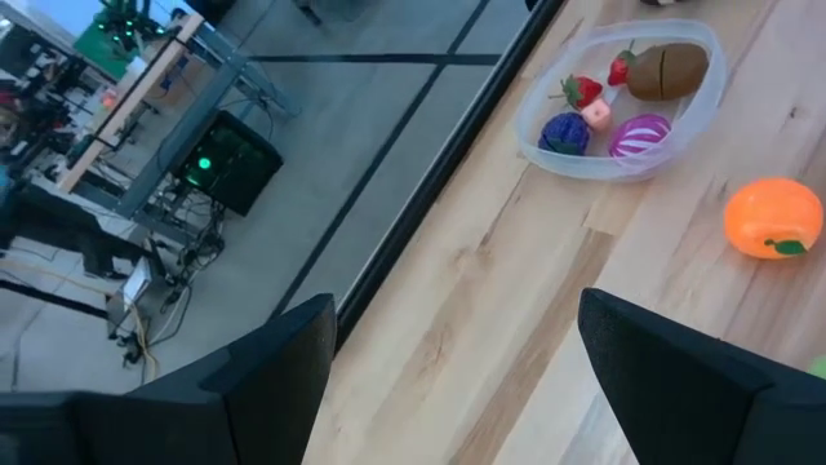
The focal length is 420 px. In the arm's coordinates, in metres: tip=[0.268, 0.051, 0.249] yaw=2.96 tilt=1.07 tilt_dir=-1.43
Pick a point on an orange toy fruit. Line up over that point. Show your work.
Orange toy fruit: pixel (772, 208)
Going straight down, the gripper lands at: (621, 456)
Error right in the picture ≈ 0.139 m
Error up in the picture ≈ 0.128 m
Picture right, in the arm's axes = (cos(yaw), sin(yaw)) = (cos(2.96), sin(2.96)) = (-0.984, 0.181)
Picture up, in the arm's axes = (-sin(yaw), cos(yaw)) = (-0.181, -0.984)
Move = error right × picture right + error up × picture up = 0.139 × (-0.984, 0.181) + 0.128 × (-0.181, -0.984) = (-0.160, -0.101) m
Target = tip + move = (0.268, 0.051) + (-0.160, -0.101) = (0.108, -0.050) m
Length of the move = √((-0.160)² + (-0.101)²) = 0.189 m
Lined up before the move (within 0.02 m)? 0.189 ≥ 0.02, so no
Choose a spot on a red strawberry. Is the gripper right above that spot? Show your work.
Red strawberry: pixel (581, 88)
Going straight down, the gripper lands at: (621, 456)
Error right in the picture ≈ 0.060 m (as if seen from straight overhead; perspective puts the point's pixel left of the landing spot)
Error up in the picture ≈ 0.338 m
Picture right, in the arm's axes = (cos(yaw), sin(yaw)) = (cos(2.96), sin(2.96)) = (-0.984, 0.181)
Picture up, in the arm's axes = (-sin(yaw), cos(yaw)) = (-0.181, -0.984)
Move = error right × picture right + error up × picture up = 0.060 × (-0.984, 0.181) + 0.338 × (-0.181, -0.984) = (-0.120, -0.322) m
Target = tip + move = (0.268, 0.051) + (-0.120, -0.322) = (0.148, -0.271) m
Length of the move = √((-0.120)² + (-0.322)²) = 0.344 m
Lined up (within 0.02 m)? 0.344 ≥ 0.02, so no
